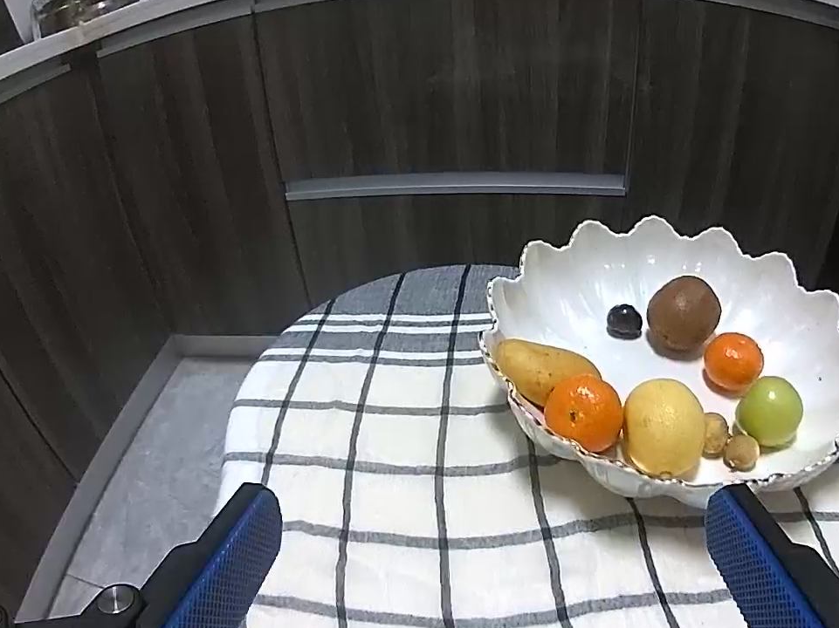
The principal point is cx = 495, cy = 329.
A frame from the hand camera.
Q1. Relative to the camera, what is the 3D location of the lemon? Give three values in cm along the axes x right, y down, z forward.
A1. (10.1, 4.4, 30.9)

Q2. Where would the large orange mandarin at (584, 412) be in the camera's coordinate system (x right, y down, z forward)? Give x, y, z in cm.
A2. (5.3, 4.3, 30.7)

